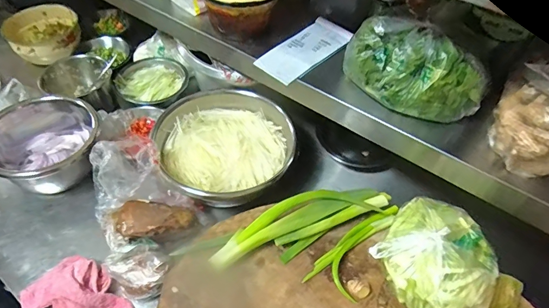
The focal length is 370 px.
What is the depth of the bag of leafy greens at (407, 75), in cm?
53.0
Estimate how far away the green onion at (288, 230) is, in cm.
54.4
